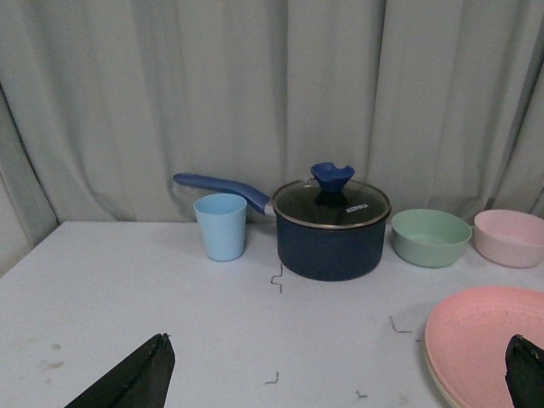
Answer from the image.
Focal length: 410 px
Q: Quick one: is the pink plate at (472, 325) leftward of the tool tip?
A: No.
